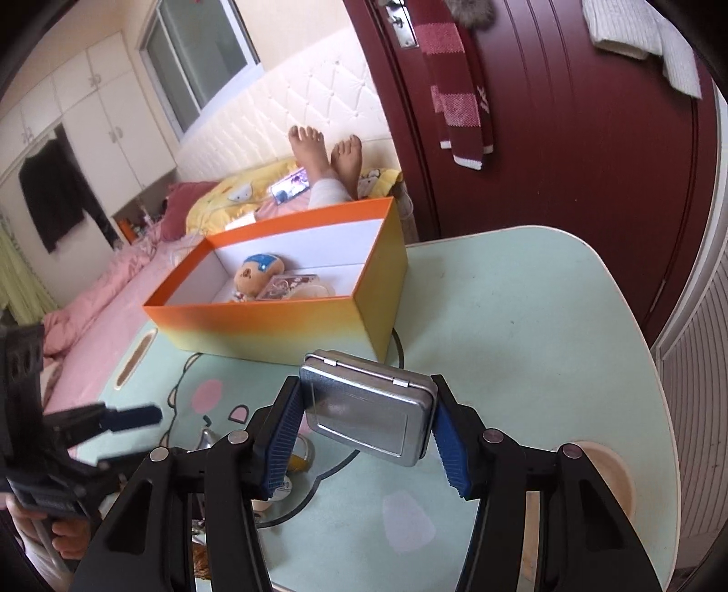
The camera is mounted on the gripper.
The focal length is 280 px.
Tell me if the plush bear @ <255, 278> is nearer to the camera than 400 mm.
Yes
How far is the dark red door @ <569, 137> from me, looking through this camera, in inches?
14.2 in
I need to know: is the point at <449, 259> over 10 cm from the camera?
Yes
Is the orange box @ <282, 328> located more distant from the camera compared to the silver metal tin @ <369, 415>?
Yes
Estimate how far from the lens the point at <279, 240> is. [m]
0.277 m
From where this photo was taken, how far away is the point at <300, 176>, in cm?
78.6 cm
